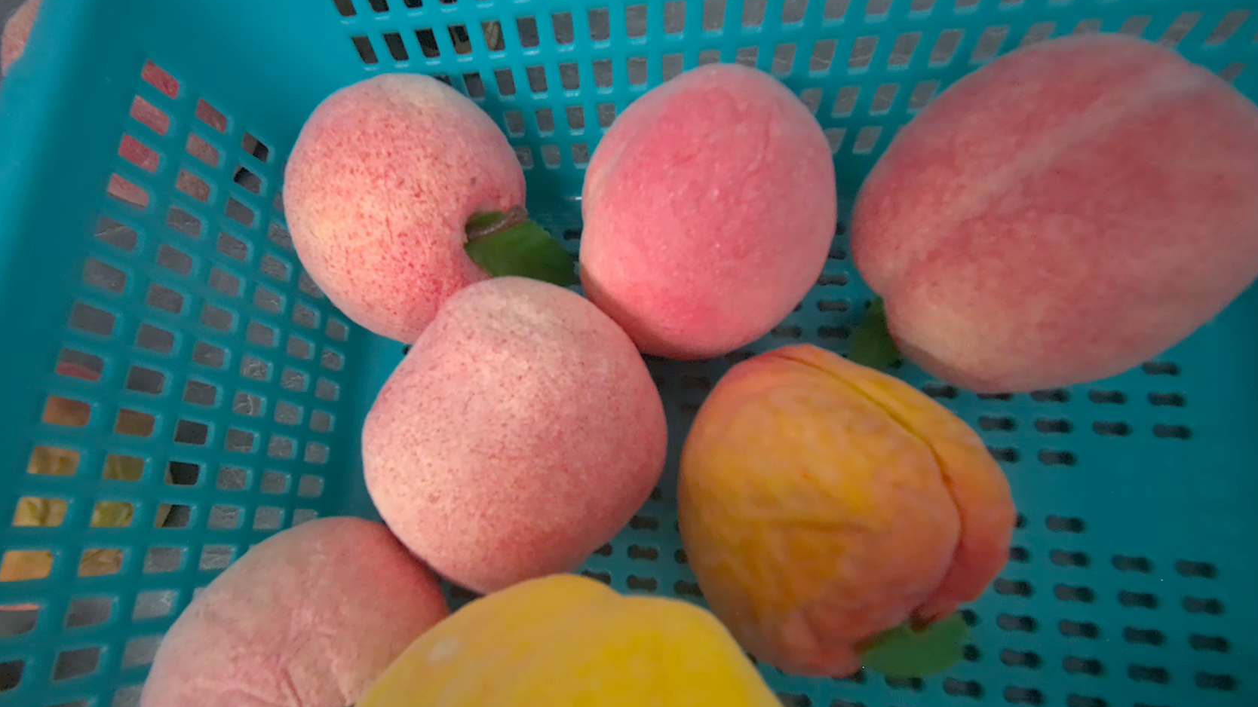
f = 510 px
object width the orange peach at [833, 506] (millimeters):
66
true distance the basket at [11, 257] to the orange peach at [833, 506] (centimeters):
17.8
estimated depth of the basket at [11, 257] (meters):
0.107
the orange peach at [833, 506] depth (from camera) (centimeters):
10.0
